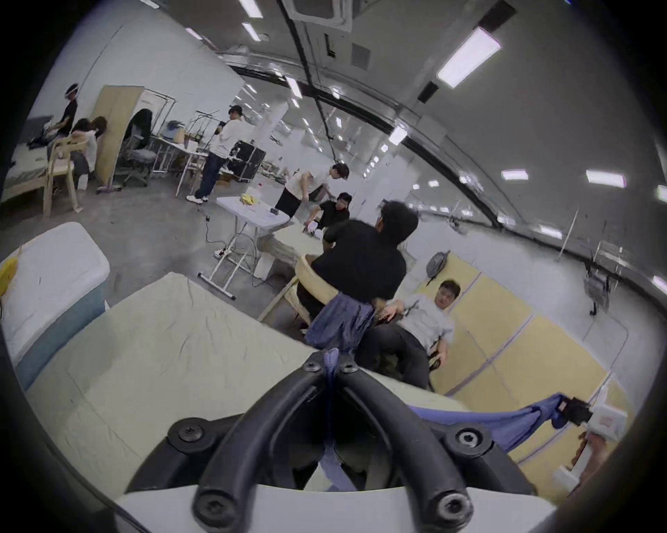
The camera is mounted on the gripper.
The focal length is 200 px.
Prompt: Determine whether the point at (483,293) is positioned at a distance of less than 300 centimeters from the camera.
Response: Yes.

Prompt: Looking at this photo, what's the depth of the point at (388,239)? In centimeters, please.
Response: 101.1 centimeters.

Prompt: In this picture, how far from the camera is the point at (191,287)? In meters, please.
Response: 0.727 meters.

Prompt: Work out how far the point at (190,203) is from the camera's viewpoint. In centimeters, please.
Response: 242.3 centimeters.

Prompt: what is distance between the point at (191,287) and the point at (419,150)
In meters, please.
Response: 6.248 meters.

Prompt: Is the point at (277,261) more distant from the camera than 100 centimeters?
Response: Yes.

